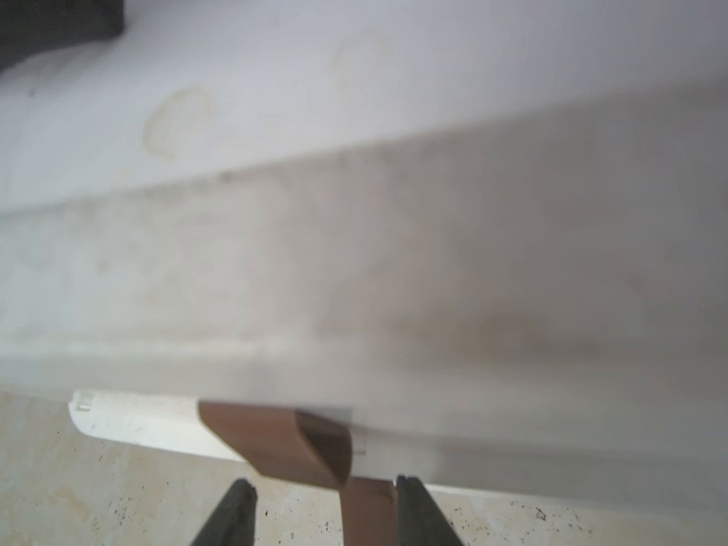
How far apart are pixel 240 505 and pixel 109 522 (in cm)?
31.5

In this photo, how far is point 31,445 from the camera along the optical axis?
33.2 centimetres

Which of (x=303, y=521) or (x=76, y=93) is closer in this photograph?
(x=76, y=93)

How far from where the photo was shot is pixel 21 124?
0.056m

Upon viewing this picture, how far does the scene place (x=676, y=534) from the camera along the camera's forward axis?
0.660ft

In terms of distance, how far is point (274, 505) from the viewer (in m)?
0.254

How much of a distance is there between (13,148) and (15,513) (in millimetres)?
432

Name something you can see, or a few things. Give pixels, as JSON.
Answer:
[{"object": "blurry brown tab handle", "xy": [369, 518]}]

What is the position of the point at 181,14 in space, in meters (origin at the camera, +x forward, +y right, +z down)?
(0.056, -0.030, -0.039)

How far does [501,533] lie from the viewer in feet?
0.717

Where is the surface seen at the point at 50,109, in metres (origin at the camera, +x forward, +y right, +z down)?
(0.057, -0.053, -0.026)

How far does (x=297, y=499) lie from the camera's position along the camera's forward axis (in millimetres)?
252

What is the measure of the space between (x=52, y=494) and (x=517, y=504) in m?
0.388

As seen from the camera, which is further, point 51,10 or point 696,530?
point 696,530

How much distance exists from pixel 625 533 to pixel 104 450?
387 millimetres

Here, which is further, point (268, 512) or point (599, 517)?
point (268, 512)

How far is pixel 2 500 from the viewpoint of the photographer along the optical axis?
316 mm

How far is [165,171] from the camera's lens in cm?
4.6
